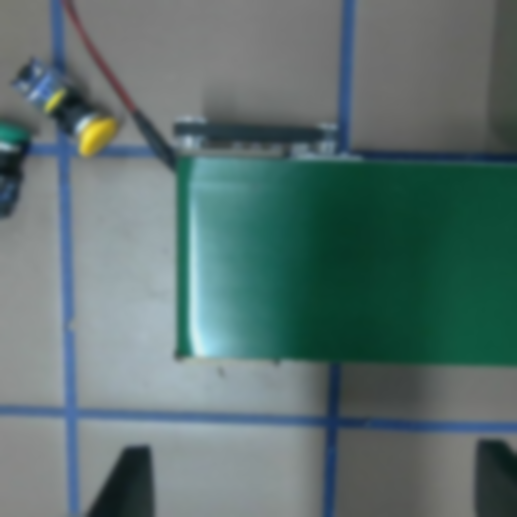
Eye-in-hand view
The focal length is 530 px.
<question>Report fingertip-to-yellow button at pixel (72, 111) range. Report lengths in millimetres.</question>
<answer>352</answer>
